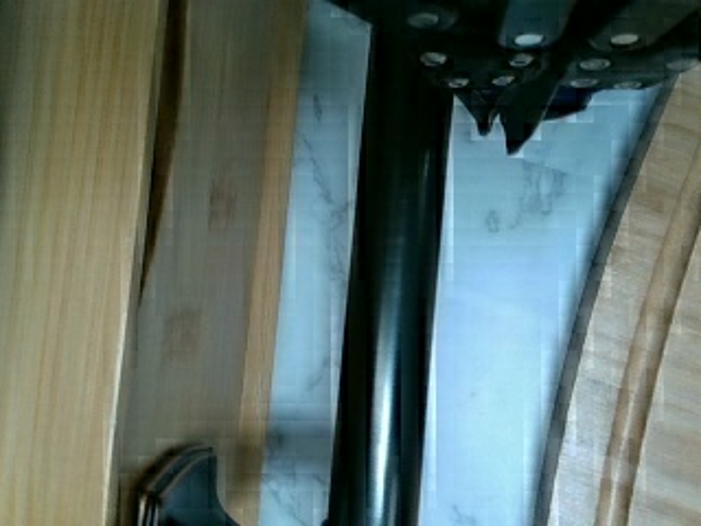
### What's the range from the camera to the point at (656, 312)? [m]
0.217 m

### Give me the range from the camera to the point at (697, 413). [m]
0.213 m

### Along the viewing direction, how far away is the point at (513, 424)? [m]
0.225 m

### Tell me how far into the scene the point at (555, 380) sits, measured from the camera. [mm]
224 mm

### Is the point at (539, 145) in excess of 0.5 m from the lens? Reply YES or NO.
NO

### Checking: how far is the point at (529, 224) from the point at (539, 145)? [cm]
2.7 cm

